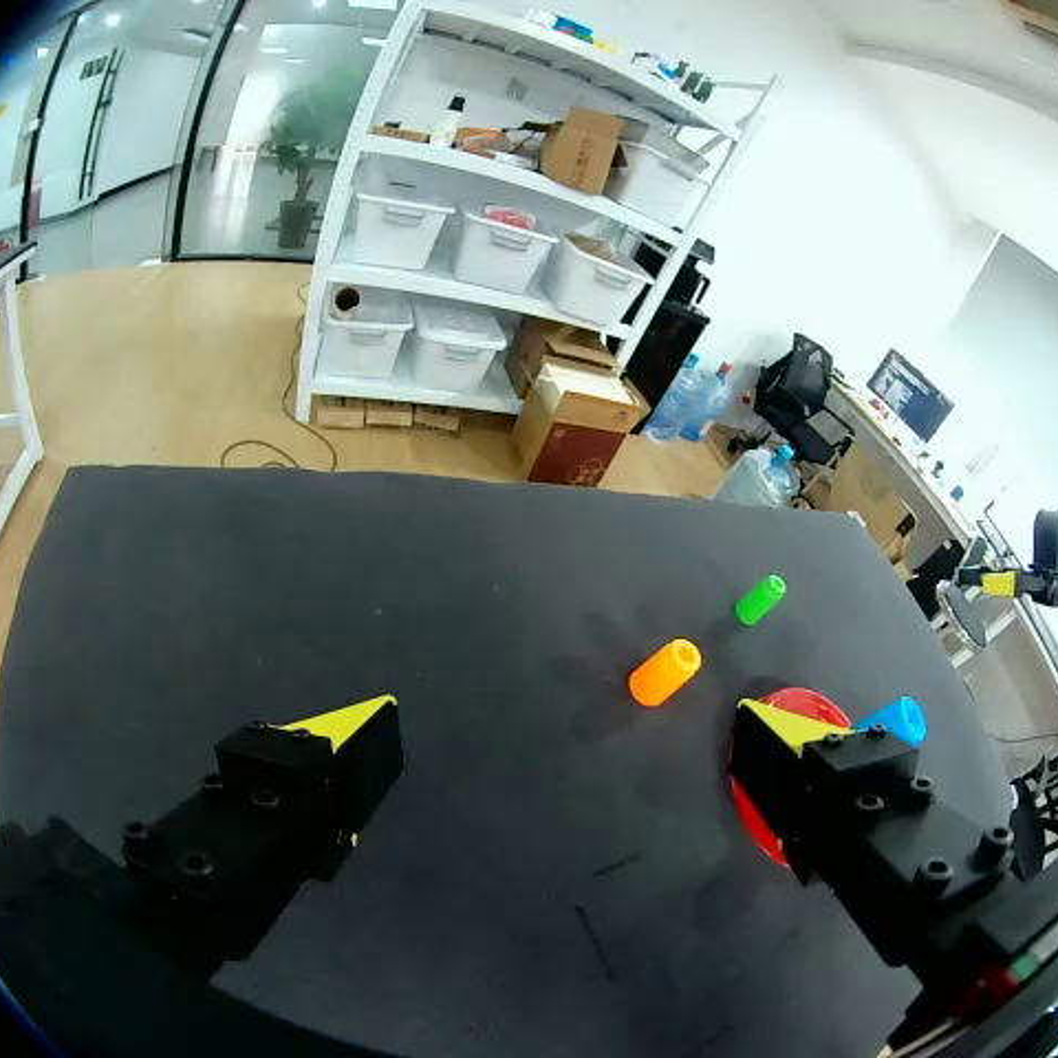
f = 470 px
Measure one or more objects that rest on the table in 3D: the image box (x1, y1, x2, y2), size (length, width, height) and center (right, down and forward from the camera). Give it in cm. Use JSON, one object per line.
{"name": "orange plastic cup", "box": [628, 639, 701, 708], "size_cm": [3.6, 2.9, 4.3], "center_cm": [9.6, 10.5, 31.2]}

